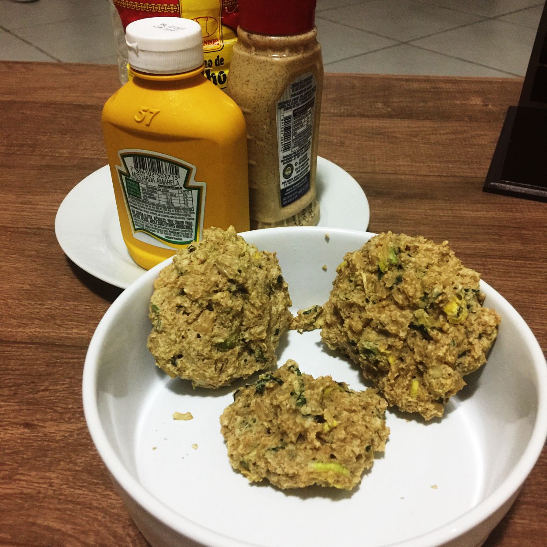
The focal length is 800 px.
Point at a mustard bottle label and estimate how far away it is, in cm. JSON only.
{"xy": [296, 137], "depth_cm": 41.7}
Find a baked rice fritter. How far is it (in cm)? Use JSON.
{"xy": [409, 320], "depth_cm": 35.7}
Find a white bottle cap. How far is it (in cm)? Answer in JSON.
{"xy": [164, 45], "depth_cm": 36.2}
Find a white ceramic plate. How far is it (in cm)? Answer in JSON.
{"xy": [110, 249], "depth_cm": 44.1}
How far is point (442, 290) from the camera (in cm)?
35.2
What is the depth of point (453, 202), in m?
0.500
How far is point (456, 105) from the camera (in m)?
0.618
